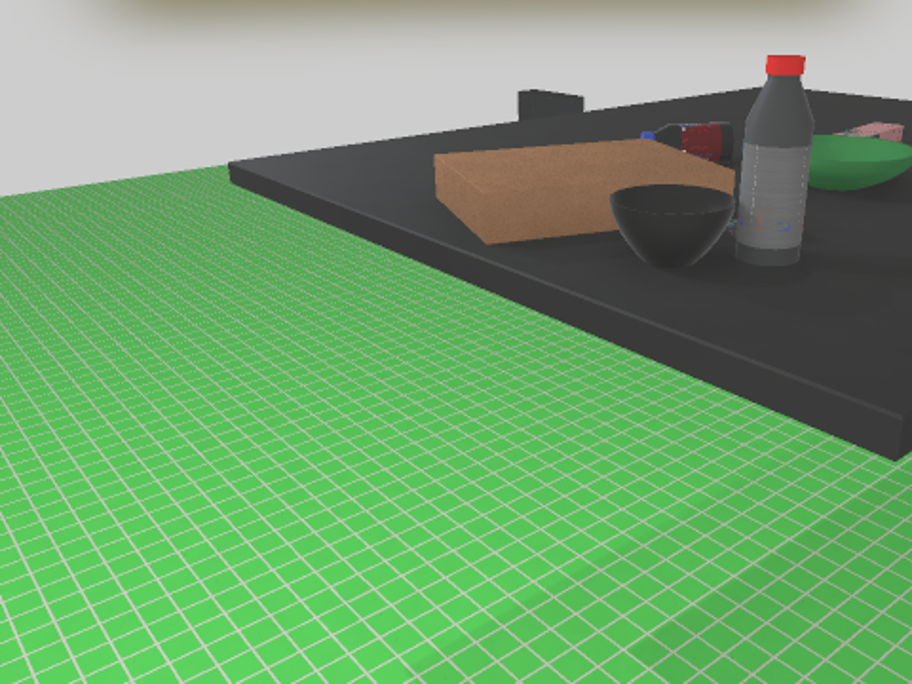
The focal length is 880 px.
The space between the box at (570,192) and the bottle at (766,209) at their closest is 95 millimetres.
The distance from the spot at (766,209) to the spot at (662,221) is 95 millimetres.
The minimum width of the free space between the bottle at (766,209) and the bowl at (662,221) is 6 millimetres.
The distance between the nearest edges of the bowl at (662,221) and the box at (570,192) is 45 millimetres.
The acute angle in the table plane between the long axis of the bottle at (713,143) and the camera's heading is 88°.
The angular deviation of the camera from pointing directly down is 67°.
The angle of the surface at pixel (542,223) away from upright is 0°.
